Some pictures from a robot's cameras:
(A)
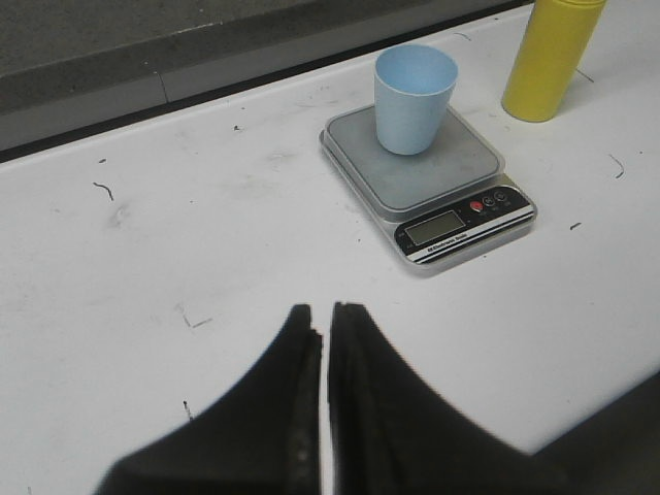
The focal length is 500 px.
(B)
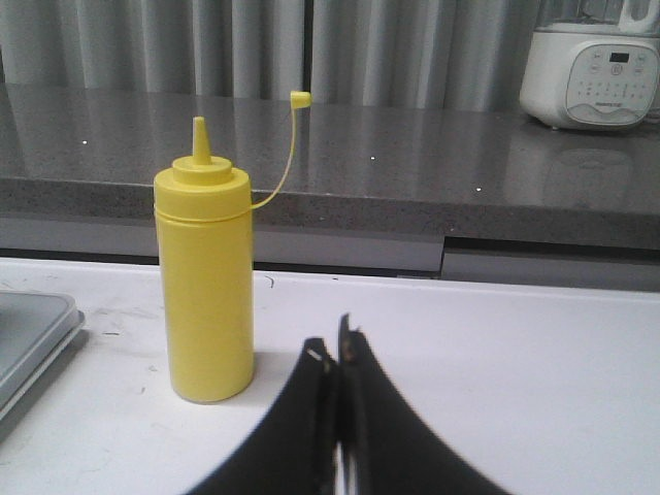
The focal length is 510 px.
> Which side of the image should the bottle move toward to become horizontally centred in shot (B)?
right
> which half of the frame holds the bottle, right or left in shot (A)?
right
